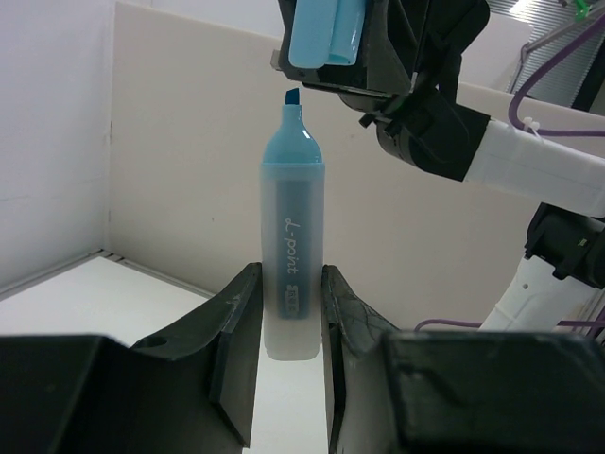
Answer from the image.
[INFO] farther one between the point at column 586, row 225 and the point at column 304, row 285: point at column 586, row 225
[INFO] farther one between the point at column 572, row 289 and the point at column 63, row 170: point at column 63, row 170
[INFO] farther one between the point at column 374, row 27 and the point at column 468, row 285: point at column 468, row 285
[INFO] the point at column 374, row 53 range from camera (cm): 15.1
[INFO] the point at column 374, row 27 ↔ the point at column 586, row 225 distance (cm): 37.1
[INFO] 3D dist the point at column 63, row 170 to the point at column 304, row 285 (cm): 80.5
